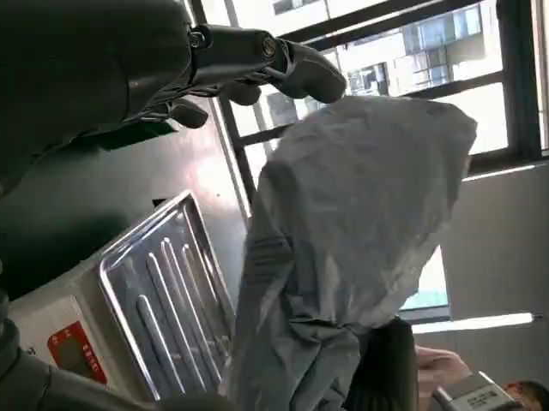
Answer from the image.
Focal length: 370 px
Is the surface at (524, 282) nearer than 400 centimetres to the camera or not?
yes

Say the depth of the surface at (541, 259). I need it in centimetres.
Somewhere near 260.1 centimetres.

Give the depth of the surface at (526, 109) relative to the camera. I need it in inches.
97.5 inches.

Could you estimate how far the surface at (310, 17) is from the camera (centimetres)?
Maybe 260.5 centimetres.

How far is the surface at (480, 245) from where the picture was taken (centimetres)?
266.9 centimetres or so.

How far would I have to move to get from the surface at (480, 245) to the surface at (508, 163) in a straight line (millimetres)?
Around 594 millimetres.

